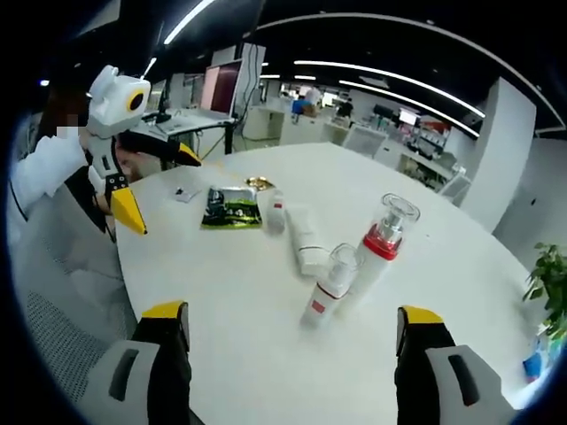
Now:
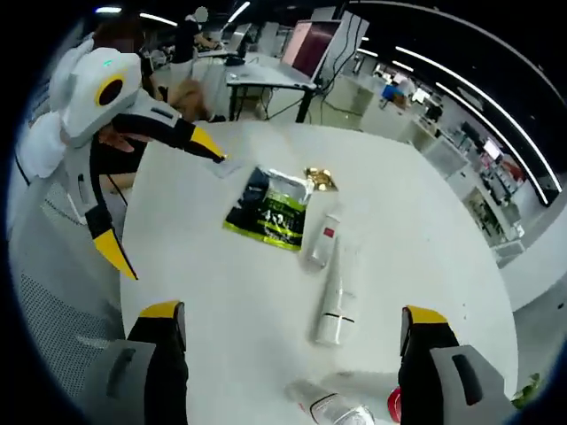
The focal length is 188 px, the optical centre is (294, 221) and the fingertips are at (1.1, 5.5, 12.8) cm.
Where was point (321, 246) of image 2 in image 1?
[275, 214]
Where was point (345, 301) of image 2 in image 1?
[309, 238]
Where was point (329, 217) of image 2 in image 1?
[274, 198]
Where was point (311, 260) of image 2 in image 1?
[272, 225]
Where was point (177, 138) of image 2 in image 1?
[169, 151]
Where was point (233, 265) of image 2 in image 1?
[217, 249]
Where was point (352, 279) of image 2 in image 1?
[308, 225]
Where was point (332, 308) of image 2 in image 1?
[301, 245]
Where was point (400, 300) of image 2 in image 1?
[356, 234]
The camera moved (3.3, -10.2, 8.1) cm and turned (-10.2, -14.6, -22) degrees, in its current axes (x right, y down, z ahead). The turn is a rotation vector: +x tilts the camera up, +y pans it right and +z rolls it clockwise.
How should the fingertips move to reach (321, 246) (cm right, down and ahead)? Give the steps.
In image 1: (275, 214)
Lens distortion: small
Without the rotation = (275, 214) rotated by (10.2, 14.6, 22) degrees = (333, 183)
Disparity in y = 183 - 246 = -63 px
Pixels from centre = 183 - 221 = -38 px
Depth = (focal length * move down - pixels from centre * move ahead) / disparity = (188 * (-10.2) - (-38) * 8.1) / (-63) = (-1917.6 - (-307.8)) / (-63) = -1609.8 / (-63) = 25.6 cm
Right of the camera = (x - centre x) * depth / focal length = (321 - 294) * 25.6 / 188 = 3.7 cm
Down from the camera = (y - centre y) * depth / focal length = (246 - 221) * 25.6 / 188 = 3.4 cm
Offset = (right, down, depth) - fingertips = (3.7, 3.4, 25.6) - (1.1, 5.5, 12.8) = (2.6, -2.1, 12.8) cm
Between the fingers? no
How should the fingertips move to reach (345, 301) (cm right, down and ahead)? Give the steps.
In image 1: (309, 238)
Lens distortion: too large to triangulate
Estimated depth: about 21.0 cm
Right of the camera: about 6.3 cm
Down from the camera: about 9.9 cm
Offset = (right, down, depth) - fingertips = (6.3, 9.9, 21.0) - (1.1, 5.5, 12.8) = (5.2, 4.4, 8.2) cm
Between the fingers? no
